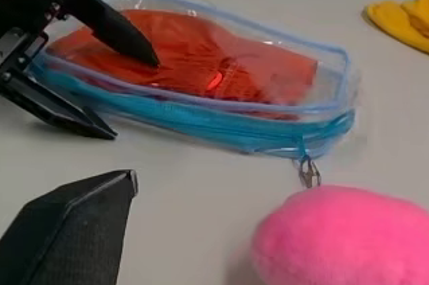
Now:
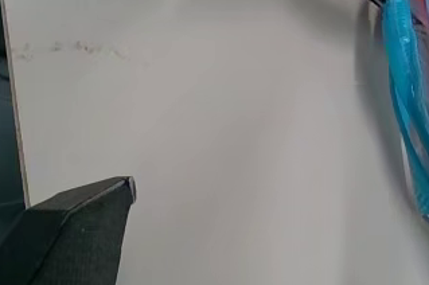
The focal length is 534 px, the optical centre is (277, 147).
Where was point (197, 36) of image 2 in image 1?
hidden
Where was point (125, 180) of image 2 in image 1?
on the gripper
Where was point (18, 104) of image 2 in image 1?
out of view
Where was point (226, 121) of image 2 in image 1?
out of view
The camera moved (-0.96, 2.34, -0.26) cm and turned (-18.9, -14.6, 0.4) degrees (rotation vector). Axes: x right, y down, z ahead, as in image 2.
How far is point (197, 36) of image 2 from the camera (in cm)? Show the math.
Match in image 1: hidden, so can't triangulate
Estimated depth ~ 27.0 cm
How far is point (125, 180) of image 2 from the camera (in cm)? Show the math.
Match in image 1: it moves with the camera, so can't triangulate
Estimated depth ~ 10.2 cm
